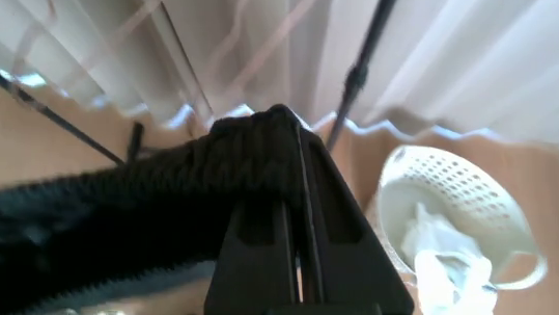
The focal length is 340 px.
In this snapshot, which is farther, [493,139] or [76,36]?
[493,139]

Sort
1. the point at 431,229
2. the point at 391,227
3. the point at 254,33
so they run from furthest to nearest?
the point at 391,227 > the point at 431,229 > the point at 254,33

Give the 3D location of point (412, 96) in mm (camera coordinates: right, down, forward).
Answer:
(447, -208, 1165)

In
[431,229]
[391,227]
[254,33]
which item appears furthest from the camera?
[391,227]

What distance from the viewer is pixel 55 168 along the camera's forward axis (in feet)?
4.552

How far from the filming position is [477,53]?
896 millimetres

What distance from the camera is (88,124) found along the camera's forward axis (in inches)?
57.63

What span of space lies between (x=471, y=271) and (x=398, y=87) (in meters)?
0.572

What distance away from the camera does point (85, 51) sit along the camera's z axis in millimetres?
1036

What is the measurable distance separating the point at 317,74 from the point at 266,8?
0.920ft

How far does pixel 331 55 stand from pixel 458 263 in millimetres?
658

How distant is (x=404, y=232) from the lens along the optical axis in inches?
49.89

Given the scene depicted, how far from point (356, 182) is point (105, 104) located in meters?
1.140

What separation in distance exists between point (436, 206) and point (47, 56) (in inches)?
58.57

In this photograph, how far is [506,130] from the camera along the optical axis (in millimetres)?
1357

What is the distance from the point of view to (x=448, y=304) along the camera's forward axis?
0.916 metres

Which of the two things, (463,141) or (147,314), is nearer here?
(147,314)

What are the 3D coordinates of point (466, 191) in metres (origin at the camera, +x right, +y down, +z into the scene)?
(0.617, 0.113, 1.154)

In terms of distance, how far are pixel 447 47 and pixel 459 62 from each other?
0.078 m

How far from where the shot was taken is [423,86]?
1.102 m

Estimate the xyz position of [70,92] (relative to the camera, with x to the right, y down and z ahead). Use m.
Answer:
(-0.855, -0.267, 1.329)

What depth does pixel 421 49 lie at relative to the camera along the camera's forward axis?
0.923 meters

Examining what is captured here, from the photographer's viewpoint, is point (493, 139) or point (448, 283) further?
point (493, 139)
